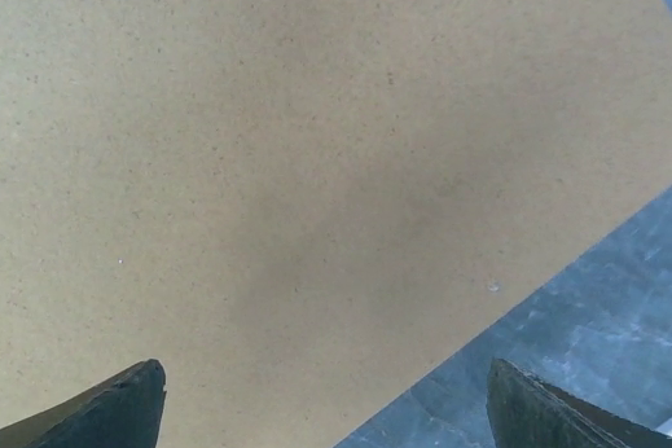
With the gripper as reference, the thin brown backing board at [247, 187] sits to the left.
From where the picture was taken, the thin brown backing board is about 6.2 inches away.
